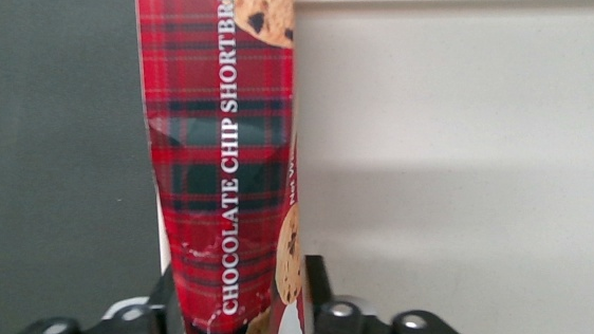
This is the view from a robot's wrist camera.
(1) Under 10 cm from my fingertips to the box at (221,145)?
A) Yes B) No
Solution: A
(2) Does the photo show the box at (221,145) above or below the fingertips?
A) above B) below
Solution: A
